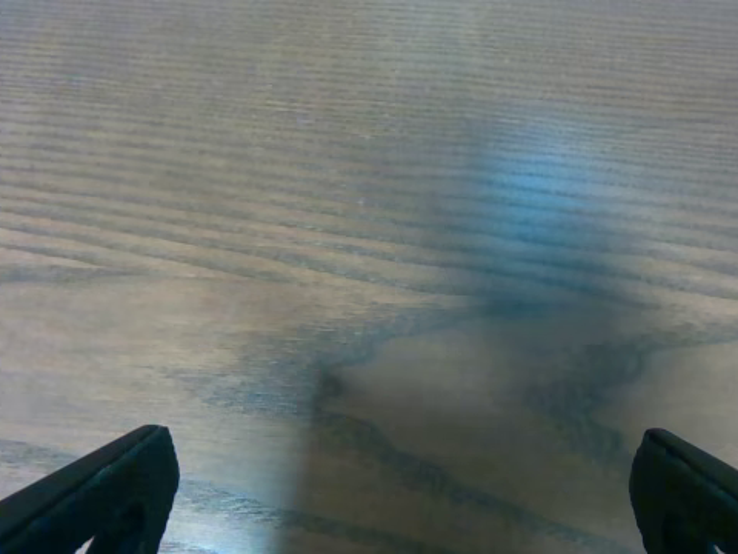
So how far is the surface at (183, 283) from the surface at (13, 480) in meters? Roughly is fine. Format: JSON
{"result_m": 0.08}
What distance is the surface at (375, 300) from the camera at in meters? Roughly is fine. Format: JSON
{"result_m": 0.18}
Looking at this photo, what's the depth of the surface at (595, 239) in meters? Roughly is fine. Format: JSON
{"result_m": 0.18}
